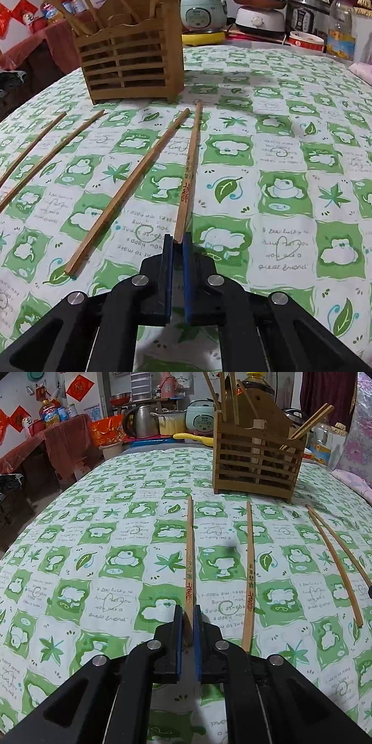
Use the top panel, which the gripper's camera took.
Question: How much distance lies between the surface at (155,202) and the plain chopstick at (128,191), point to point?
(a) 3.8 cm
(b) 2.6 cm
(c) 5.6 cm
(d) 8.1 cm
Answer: b

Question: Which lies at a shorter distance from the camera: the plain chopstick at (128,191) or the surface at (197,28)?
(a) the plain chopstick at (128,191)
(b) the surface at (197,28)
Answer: a

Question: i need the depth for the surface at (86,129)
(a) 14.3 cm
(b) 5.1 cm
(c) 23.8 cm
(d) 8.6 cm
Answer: c

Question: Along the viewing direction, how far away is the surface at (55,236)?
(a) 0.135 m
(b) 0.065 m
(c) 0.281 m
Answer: a

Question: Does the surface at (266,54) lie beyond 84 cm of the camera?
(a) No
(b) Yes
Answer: a

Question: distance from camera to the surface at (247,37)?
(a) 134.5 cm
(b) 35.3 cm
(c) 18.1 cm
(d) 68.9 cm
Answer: d

